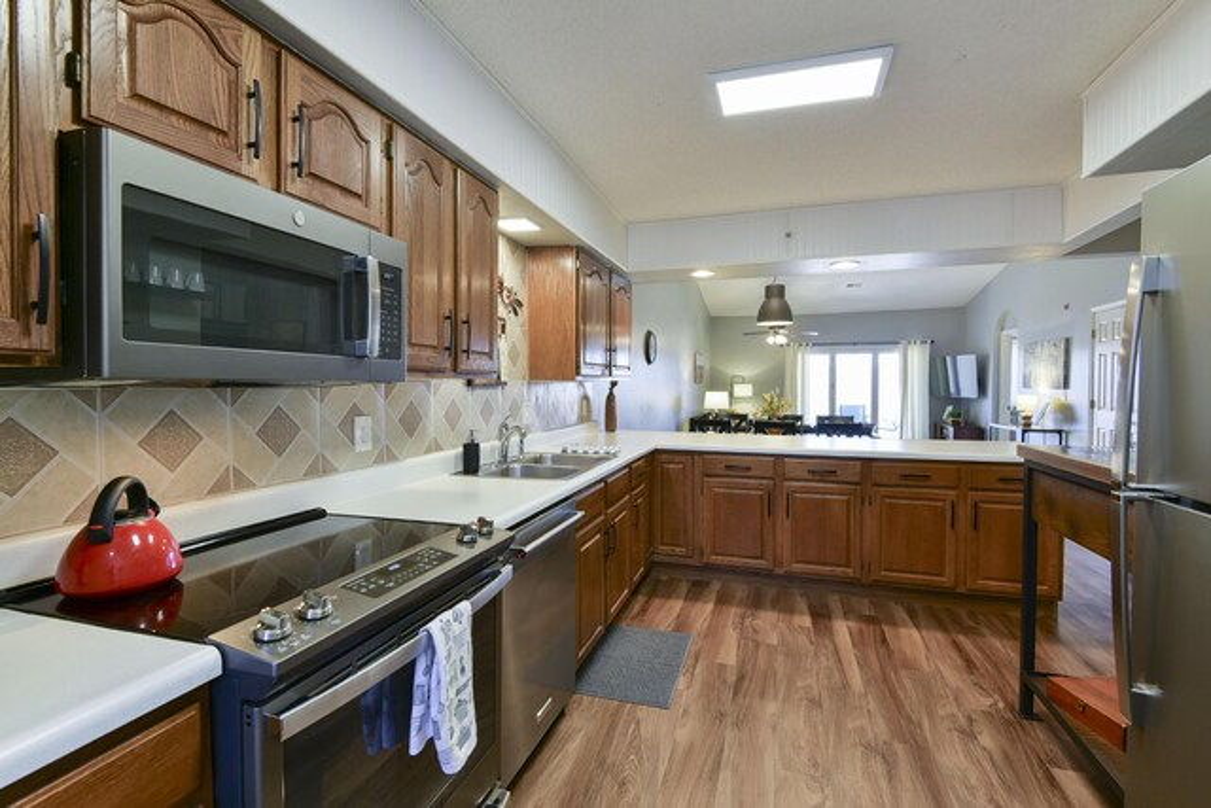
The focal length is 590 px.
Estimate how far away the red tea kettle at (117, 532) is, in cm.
100.7
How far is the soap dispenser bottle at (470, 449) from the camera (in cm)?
251.2
